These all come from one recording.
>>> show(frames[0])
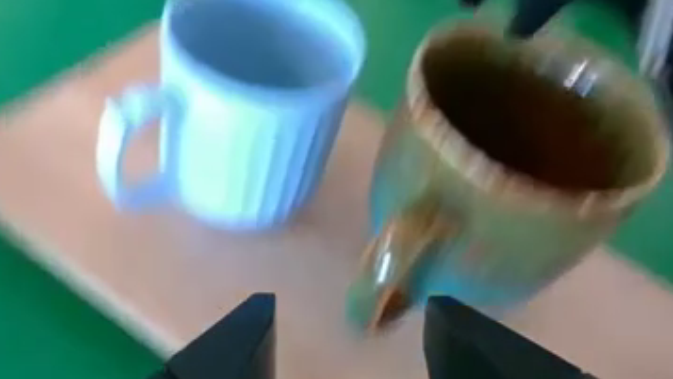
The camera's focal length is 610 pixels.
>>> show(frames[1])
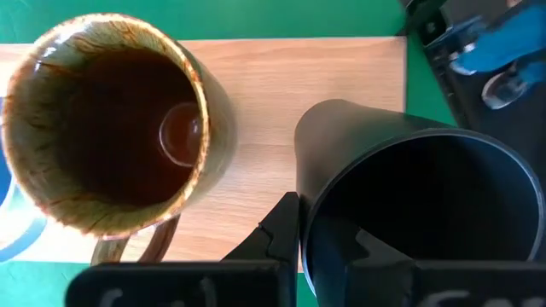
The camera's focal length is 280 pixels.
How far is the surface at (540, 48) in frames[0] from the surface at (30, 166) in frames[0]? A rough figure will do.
About 10 in apart.
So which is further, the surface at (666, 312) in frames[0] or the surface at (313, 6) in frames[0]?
I think the surface at (666, 312) in frames[0].
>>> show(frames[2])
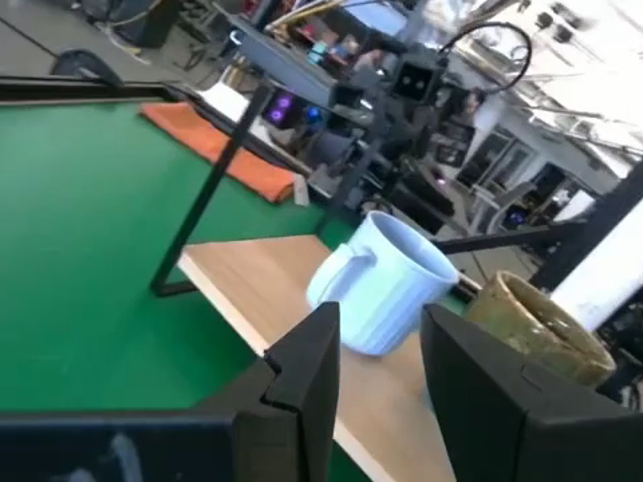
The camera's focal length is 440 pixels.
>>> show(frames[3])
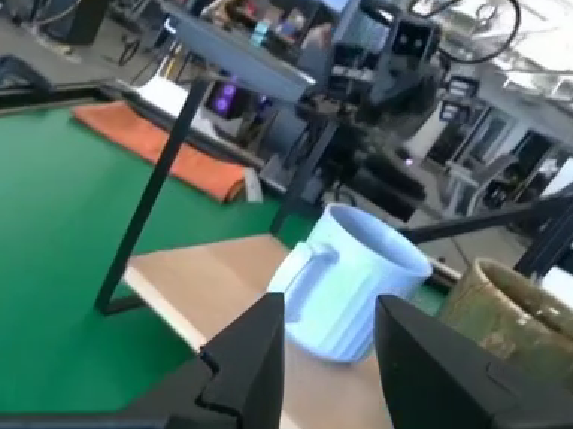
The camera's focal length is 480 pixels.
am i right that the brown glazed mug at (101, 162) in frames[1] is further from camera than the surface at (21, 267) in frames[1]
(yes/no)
no
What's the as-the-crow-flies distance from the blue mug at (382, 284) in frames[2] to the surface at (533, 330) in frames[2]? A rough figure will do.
About 4 in apart.
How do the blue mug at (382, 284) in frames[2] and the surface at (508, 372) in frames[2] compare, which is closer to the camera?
I'd say the surface at (508, 372) in frames[2].
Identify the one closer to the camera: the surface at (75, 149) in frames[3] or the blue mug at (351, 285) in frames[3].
The blue mug at (351, 285) in frames[3] sits closer.
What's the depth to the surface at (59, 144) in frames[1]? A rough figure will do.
Depth: 6 in.
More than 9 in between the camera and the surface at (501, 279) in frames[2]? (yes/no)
yes
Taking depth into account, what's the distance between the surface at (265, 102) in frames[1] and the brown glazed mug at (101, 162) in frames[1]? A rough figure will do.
~5 in
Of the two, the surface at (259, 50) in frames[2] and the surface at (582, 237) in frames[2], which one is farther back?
It's the surface at (259, 50) in frames[2].
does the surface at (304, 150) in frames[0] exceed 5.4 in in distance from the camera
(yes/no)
yes
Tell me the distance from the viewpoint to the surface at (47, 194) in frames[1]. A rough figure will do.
Close to 5 in.
